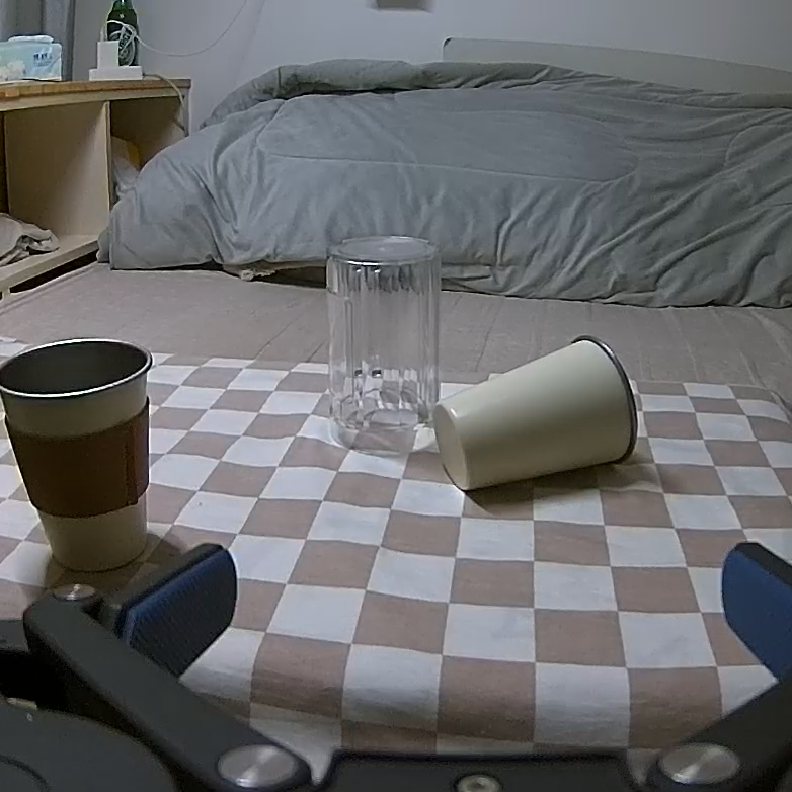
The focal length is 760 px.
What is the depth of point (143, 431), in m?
0.344
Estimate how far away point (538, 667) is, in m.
0.304
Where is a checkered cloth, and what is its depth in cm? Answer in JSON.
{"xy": [404, 613], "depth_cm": 33.7}
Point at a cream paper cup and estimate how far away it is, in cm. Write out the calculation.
Location: (561, 411)
Edge pixels: (434, 431), (632, 393)
Span in pixels = √((632 - 434)² + (431 - 393)²) = 202 px
Physical span ≈ 11.9 cm
Depth = focal length · physical span / span in pixels = 760 · 11.9 / 202 = 44.8 cm
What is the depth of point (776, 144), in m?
1.272
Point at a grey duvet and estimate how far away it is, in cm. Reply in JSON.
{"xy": [556, 182], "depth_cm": 118.7}
